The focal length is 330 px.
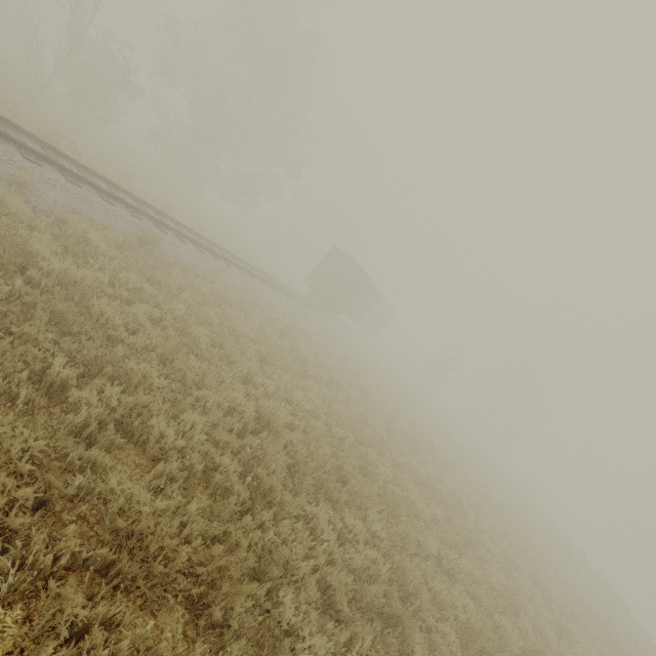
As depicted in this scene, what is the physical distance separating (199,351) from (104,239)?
3727 mm

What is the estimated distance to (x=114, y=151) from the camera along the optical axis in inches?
822

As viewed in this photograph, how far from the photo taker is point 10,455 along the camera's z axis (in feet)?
9.46

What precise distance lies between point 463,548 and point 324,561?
17.2ft

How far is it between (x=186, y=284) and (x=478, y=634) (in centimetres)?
1095

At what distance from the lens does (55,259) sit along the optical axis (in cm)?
575

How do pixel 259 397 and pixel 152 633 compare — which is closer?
pixel 152 633

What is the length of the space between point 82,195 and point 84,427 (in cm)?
797

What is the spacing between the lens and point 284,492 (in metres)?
5.32

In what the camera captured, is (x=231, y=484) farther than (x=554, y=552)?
No

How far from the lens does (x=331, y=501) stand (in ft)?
21.3

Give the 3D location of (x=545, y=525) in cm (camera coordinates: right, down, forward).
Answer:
(1522, 1379, 2292)

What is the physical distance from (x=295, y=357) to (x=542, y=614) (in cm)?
1022

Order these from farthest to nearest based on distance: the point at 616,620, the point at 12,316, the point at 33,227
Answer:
the point at 616,620 → the point at 33,227 → the point at 12,316

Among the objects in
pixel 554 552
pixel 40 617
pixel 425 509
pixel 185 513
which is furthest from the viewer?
pixel 554 552

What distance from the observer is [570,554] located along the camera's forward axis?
21484 millimetres

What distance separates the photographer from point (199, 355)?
7.48m

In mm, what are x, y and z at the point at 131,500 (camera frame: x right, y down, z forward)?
(-2118, 1864, 3539)

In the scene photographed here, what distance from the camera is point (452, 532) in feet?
30.0

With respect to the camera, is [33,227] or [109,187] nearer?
[33,227]
